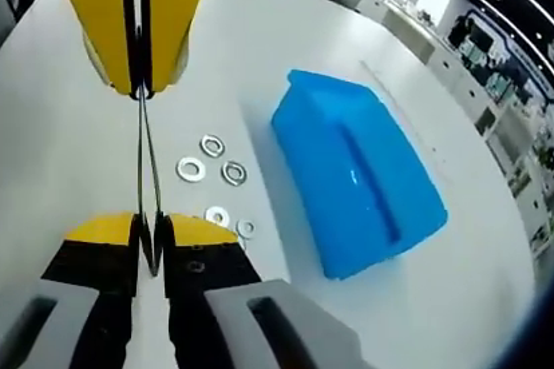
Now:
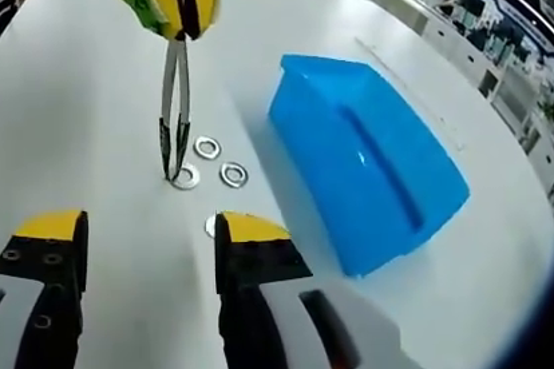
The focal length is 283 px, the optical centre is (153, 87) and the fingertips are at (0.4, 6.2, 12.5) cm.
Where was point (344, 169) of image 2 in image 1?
[334, 181]
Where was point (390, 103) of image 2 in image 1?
[384, 126]
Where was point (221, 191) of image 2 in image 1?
[221, 187]
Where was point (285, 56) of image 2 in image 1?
[293, 71]
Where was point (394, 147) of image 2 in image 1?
[382, 167]
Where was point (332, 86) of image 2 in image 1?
[332, 103]
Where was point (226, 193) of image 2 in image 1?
[226, 189]
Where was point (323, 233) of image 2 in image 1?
[309, 236]
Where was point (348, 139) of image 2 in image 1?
[341, 155]
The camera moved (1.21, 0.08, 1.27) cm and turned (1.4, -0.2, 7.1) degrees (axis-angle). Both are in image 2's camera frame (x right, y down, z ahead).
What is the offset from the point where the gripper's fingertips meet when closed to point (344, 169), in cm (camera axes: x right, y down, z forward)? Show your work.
In image 1: (334, 181)
Lens distortion: too large to triangulate
Depth ≈ 13.3 cm
Right of the camera ≈ 11.1 cm
Down from the camera ≈ 4.8 cm
Offset = (right, down, depth) − fingertips = (11.1, 4.8, 13.3) − (0.4, 6.2, 12.5) = (10.7, -1.4, 0.8) cm
Between the fingers? no
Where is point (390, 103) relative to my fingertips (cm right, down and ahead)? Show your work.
In image 1: (384, 126)
Lens distortion: too large to triangulate
Depth ≈ 19.0 cm
Right of the camera ≈ 21.4 cm
Down from the camera ≈ 1.5 cm
Offset = (right, down, depth) − fingertips = (21.4, 1.5, 19.0) − (0.4, 6.2, 12.5) = (21.0, -4.7, 6.5) cm
Between the fingers? no
